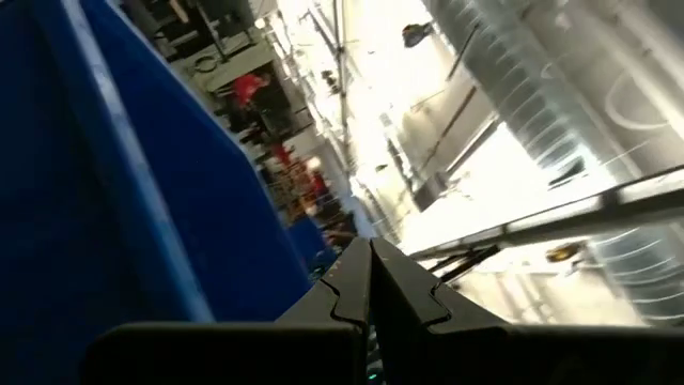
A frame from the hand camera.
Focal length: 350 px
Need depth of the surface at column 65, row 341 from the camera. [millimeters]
170

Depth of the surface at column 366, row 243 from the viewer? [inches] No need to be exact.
4

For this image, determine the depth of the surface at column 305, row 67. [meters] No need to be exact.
5.59

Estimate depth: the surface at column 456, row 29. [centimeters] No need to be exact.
263

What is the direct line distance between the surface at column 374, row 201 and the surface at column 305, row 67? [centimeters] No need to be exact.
243

